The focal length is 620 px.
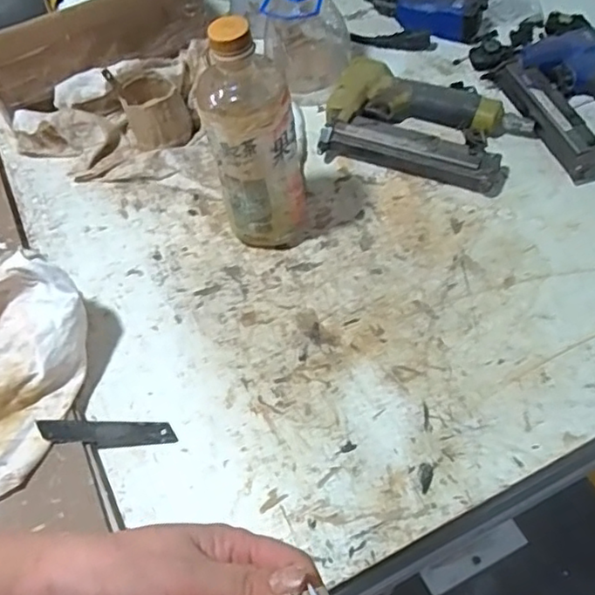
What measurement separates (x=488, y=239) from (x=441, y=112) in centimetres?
16.5

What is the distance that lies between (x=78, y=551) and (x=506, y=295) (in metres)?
0.391

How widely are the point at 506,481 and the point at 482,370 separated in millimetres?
89

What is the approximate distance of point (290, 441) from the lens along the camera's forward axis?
45.7 cm

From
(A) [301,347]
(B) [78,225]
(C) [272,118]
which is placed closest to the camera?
(C) [272,118]

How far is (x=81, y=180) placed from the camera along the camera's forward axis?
64.1 cm

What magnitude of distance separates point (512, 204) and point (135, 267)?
1.182 feet

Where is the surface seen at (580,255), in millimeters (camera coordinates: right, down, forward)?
(251, -37, 548)

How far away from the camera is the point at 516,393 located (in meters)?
0.471

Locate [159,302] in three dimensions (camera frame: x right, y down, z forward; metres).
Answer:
(-0.122, 0.004, 0.544)

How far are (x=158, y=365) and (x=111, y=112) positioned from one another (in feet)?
1.044

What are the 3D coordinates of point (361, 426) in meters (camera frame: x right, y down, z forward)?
(0.048, 0.096, 0.461)

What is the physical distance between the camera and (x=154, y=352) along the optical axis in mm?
513

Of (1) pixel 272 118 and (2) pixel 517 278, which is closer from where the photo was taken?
(1) pixel 272 118

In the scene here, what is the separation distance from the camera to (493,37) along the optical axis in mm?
750

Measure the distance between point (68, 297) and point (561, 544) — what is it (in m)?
1.090

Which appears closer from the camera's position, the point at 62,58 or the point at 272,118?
the point at 272,118

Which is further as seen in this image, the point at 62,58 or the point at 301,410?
the point at 62,58

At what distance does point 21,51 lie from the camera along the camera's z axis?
1.992 feet

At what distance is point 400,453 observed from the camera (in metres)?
0.447

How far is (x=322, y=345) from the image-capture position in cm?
50.7

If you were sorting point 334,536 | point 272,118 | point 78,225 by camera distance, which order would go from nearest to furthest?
point 334,536 → point 272,118 → point 78,225

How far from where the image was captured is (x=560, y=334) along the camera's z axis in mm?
499
